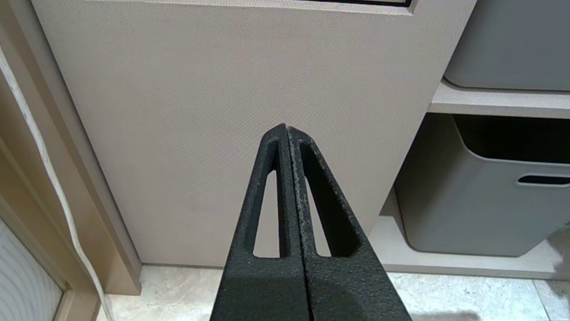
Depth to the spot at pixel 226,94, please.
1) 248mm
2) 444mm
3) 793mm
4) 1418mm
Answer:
2
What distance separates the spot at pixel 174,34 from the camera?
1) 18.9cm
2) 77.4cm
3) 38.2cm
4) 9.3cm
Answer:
3
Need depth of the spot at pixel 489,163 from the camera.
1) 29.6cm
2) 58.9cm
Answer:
2
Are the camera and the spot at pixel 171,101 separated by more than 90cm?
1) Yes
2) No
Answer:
2
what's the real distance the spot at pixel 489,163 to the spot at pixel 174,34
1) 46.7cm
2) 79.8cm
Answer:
1
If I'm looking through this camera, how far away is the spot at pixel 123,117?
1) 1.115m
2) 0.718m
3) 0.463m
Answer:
3
